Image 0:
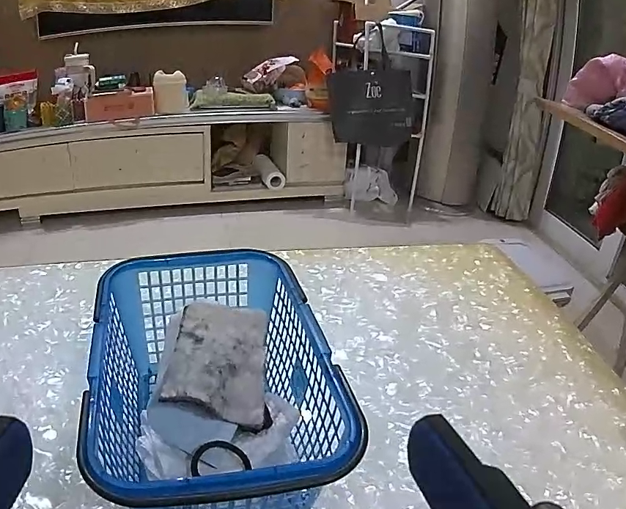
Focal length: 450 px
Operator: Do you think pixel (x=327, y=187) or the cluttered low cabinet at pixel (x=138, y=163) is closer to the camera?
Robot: The cluttered low cabinet at pixel (x=138, y=163).
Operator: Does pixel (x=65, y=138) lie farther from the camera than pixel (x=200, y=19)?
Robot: No.
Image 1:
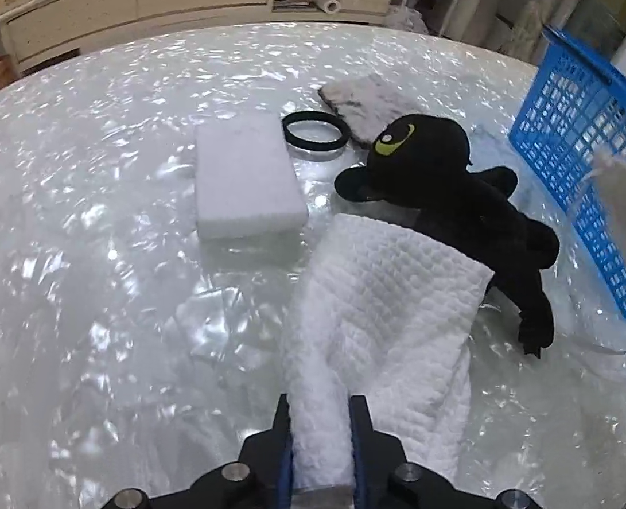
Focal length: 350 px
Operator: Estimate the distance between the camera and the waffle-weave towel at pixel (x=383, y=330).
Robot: 0.13 meters.
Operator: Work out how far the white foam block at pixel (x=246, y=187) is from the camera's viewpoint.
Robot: 0.18 meters.
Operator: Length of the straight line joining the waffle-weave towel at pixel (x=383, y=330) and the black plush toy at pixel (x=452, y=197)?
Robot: 0.09 meters.
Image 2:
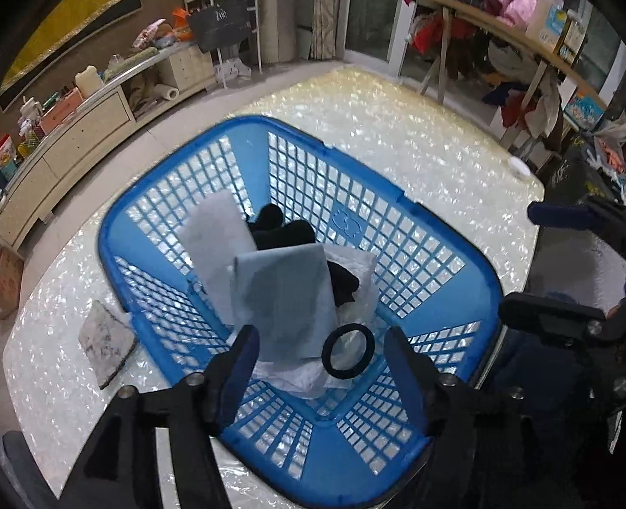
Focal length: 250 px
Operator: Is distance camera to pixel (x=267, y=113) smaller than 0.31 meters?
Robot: No.
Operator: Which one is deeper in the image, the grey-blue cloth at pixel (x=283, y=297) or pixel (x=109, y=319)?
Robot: Pixel (x=109, y=319).
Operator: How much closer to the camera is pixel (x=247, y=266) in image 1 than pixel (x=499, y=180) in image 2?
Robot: 0.19 meters.
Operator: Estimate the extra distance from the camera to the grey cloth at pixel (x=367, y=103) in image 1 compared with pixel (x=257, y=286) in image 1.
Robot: 0.09 meters.
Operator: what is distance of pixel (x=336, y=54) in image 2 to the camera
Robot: 1.58 meters.
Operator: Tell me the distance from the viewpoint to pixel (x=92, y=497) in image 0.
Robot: 0.31 meters.
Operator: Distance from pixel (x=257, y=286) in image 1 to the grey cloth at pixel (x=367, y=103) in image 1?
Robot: 0.18 meters.
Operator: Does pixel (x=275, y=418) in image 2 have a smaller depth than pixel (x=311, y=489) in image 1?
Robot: No.
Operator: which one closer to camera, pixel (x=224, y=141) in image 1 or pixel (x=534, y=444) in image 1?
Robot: Pixel (x=534, y=444) in image 1.
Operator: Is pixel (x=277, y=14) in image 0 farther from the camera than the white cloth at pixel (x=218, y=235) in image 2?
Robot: Yes.
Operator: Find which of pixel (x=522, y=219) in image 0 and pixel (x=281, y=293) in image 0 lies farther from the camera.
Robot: Pixel (x=522, y=219) in image 0.
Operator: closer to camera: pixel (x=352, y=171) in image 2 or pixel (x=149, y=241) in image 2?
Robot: Pixel (x=352, y=171) in image 2.
